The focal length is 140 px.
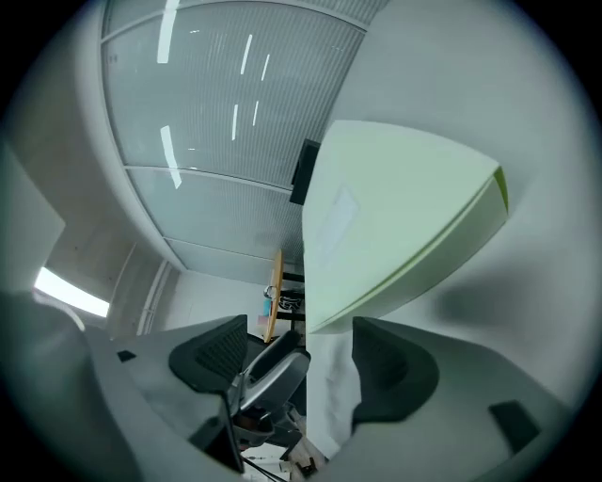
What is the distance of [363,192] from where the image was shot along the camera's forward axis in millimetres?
114

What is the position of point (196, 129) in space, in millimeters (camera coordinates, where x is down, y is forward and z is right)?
(-680, 592, -626)

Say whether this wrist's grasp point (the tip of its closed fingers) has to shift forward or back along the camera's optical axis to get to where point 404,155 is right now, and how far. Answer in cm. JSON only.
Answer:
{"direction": "back", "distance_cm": 3.5}

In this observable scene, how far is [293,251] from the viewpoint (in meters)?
1.58

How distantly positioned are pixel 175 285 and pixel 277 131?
2.89m

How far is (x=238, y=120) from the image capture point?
1.965 ft

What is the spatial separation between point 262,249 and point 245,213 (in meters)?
0.52

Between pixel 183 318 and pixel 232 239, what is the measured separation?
1902mm

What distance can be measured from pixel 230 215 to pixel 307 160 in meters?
0.95

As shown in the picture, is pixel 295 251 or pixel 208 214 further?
pixel 295 251

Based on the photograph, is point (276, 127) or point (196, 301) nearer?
point (276, 127)

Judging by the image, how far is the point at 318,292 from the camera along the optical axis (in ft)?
0.56

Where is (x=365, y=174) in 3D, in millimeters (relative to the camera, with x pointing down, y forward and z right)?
(-62, 115, 58)

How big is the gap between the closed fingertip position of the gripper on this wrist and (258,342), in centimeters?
140.0

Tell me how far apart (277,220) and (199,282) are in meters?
2.07

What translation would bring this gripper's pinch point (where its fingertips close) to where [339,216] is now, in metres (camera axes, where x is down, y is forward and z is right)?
(-0.082, 0.045, 0.048)

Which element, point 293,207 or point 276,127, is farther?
point 293,207

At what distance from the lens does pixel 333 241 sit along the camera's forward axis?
156 millimetres

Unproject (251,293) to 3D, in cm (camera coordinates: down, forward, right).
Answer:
(88.2, 237.2, -88.2)

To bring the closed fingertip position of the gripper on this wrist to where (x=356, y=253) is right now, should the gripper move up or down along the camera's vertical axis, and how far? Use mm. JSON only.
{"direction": "up", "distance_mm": 45}

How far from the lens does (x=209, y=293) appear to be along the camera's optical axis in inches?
85.28

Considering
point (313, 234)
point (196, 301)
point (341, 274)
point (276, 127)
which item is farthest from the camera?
point (196, 301)

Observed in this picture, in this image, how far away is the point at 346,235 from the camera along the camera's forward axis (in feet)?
0.43

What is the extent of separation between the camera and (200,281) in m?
2.20

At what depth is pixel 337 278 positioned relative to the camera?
0.13 m

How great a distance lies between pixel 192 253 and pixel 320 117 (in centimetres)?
211.2

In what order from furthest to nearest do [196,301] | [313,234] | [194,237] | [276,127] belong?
[196,301]
[194,237]
[276,127]
[313,234]
